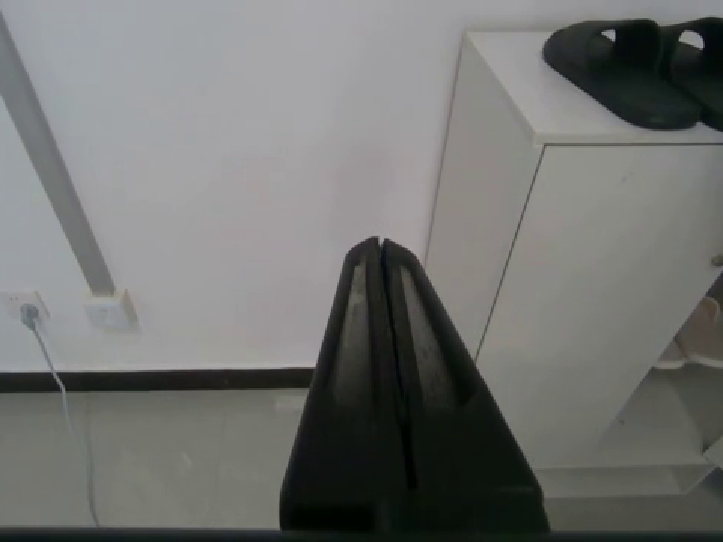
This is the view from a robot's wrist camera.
Between the spot at (464, 163) and the spot at (521, 194), what's closest to the camera?
=> spot at (521, 194)
The spot at (207, 330) closer than the spot at (615, 228)?
=> no
Which one is deeper in the image, the spot at (536, 133) or the spot at (88, 283)?
=> spot at (88, 283)
What's the range from the camera to the spot at (693, 316) (centimeters)? Number only.
=> 82
